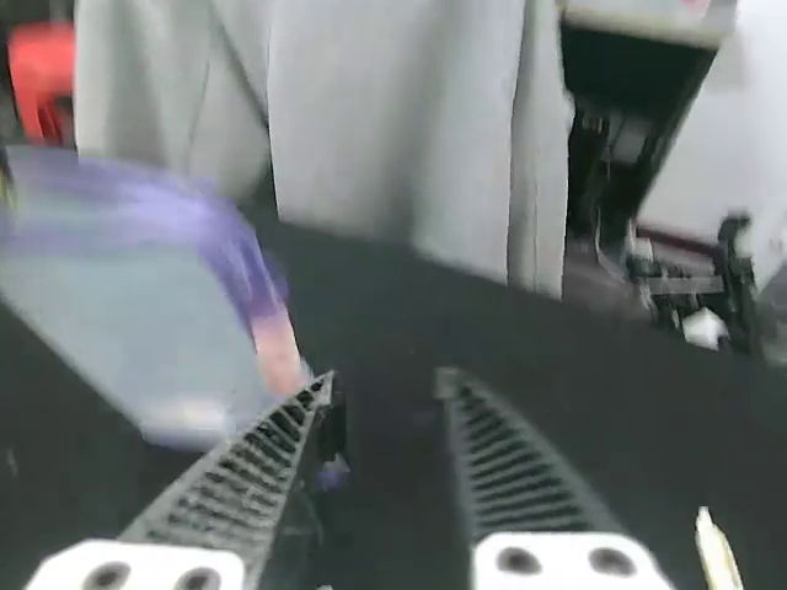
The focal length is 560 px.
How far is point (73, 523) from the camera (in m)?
0.322
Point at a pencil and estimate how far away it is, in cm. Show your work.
Location: (715, 546)
Edge pixels: (700, 555), (729, 545)
Size in the image = √((729 − 700)² + (555 − 545)²) = 31 px
True size ≈ 1.9 cm
Depth = focal length × true size / size in the image = 560 × 1.9 / 31 = 34.3 cm
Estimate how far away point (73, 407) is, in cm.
37.7
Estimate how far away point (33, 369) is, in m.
0.399
